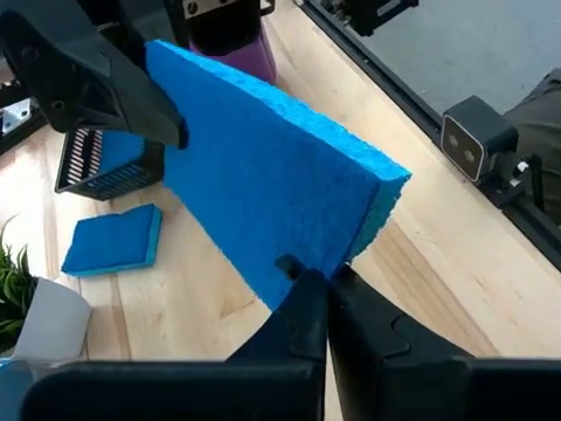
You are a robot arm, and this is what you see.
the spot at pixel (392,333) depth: 6.6 cm
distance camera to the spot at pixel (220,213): 12.9 cm
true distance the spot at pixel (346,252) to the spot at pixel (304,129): 3.2 cm
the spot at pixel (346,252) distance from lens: 9.2 cm
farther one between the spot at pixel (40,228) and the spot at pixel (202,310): The spot at pixel (40,228)
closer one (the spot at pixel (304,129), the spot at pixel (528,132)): The spot at pixel (304,129)
